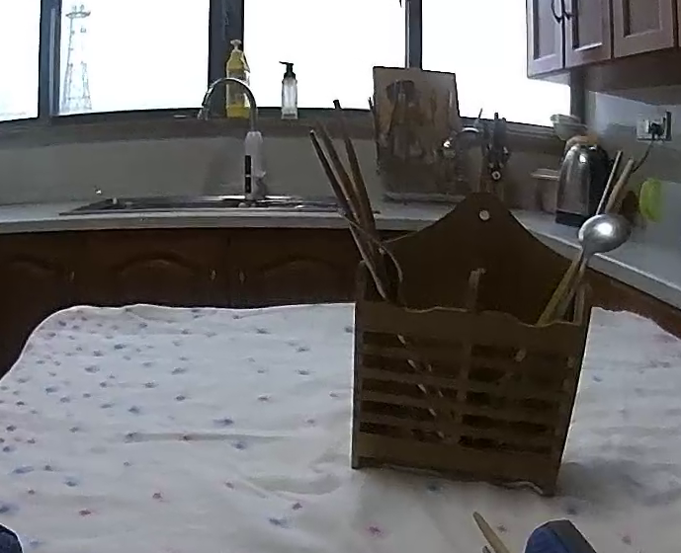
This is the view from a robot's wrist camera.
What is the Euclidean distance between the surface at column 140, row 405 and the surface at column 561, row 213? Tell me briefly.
~1395 mm
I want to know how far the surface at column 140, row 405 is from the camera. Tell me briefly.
477 mm or so.
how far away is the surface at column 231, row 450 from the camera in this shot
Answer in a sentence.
It's 413 mm away.
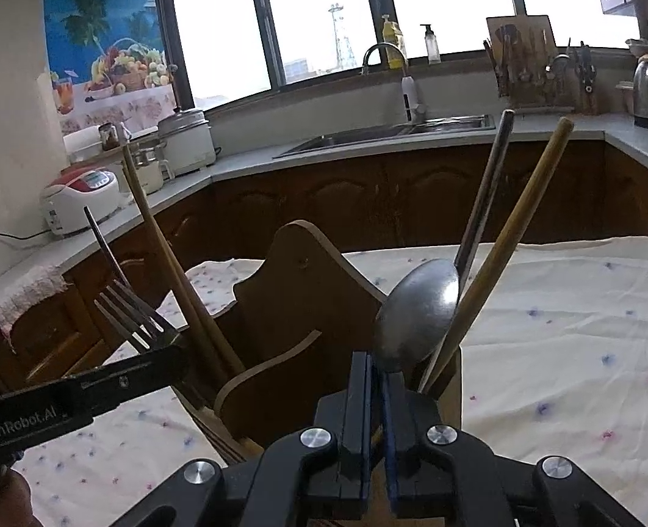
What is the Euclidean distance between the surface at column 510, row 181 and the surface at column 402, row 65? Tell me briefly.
~759 mm
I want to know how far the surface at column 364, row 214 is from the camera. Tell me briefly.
1269 mm or so.
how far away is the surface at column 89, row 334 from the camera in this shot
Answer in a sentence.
It's 943 mm away.
